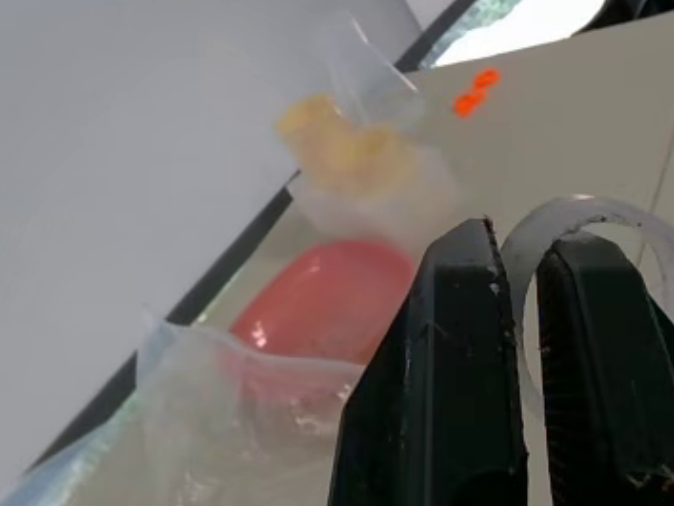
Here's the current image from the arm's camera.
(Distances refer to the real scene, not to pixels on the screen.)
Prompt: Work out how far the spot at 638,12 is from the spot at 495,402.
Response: roughly 108.7 centimeters

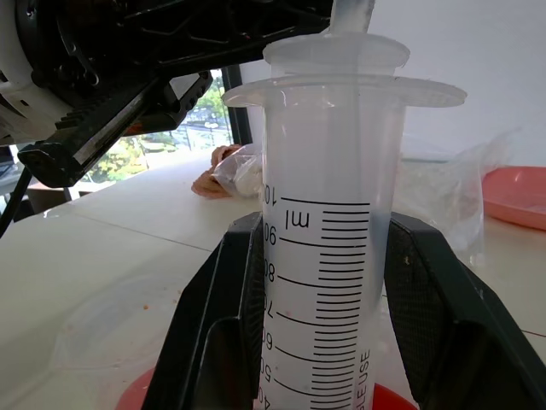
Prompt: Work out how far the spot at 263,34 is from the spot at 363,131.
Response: roughly 3.7 centimeters

